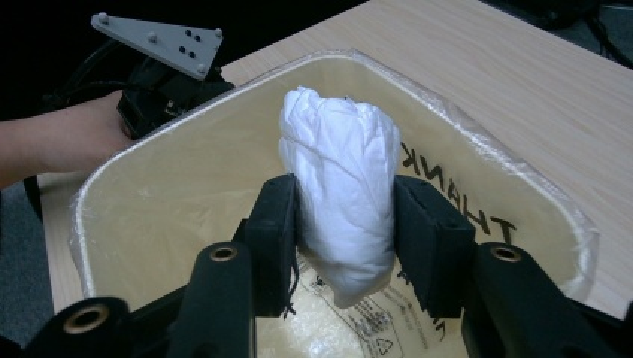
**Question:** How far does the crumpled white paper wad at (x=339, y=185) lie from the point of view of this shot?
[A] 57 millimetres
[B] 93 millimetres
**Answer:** [B] 93 millimetres

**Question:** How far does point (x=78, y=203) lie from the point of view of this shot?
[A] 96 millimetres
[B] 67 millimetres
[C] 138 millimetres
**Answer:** [C] 138 millimetres

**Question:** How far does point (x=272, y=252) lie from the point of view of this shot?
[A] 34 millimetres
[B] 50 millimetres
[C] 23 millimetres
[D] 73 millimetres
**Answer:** [D] 73 millimetres

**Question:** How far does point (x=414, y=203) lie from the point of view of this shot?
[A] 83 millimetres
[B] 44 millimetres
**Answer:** [A] 83 millimetres

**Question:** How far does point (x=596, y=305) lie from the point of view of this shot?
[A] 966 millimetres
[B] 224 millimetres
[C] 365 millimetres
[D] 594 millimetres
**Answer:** [B] 224 millimetres

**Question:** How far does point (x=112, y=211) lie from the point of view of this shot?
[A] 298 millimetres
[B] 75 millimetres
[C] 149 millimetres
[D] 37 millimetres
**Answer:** [C] 149 millimetres

